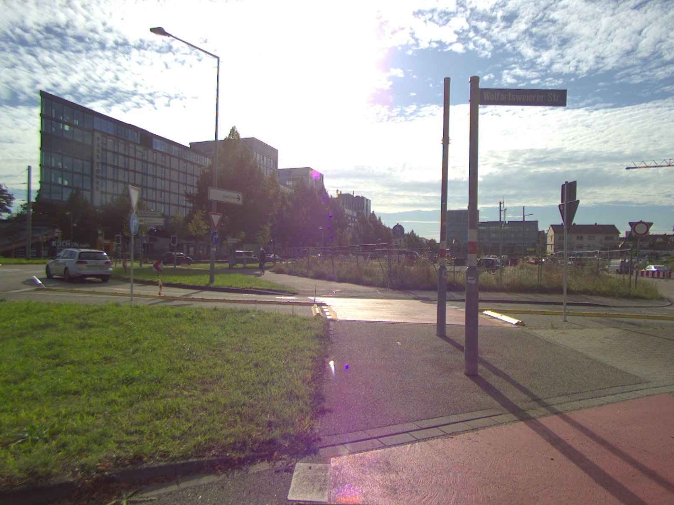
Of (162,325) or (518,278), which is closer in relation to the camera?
(162,325)

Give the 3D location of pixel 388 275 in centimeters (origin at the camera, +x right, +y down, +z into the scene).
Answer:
(239, 103, 1927)

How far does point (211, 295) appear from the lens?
492 inches

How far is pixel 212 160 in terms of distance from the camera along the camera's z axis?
44.8 m

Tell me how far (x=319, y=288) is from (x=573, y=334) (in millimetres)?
10879

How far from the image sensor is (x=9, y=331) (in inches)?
241

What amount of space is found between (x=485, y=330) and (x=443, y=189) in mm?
2734

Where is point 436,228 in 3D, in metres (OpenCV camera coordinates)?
(1.84, -0.43, 7.68)

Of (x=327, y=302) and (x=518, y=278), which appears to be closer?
(x=327, y=302)

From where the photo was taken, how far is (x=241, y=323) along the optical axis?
7.14 metres

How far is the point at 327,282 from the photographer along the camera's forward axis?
1942 centimetres

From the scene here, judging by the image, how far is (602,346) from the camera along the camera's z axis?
6.83 m

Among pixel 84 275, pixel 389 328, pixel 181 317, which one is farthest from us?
pixel 84 275

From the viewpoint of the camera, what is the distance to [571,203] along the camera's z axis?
9.94 metres

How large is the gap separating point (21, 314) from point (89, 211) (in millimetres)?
71164

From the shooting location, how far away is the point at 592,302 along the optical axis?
1431 cm

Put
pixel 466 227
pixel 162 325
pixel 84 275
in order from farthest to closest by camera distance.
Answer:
1. pixel 84 275
2. pixel 162 325
3. pixel 466 227

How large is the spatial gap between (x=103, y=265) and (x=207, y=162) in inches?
1074

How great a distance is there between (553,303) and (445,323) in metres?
6.79

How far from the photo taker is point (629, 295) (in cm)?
1729

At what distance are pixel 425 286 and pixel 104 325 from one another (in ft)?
43.4

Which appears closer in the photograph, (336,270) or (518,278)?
(518,278)

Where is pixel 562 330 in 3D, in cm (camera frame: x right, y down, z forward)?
(431, 144, 797)
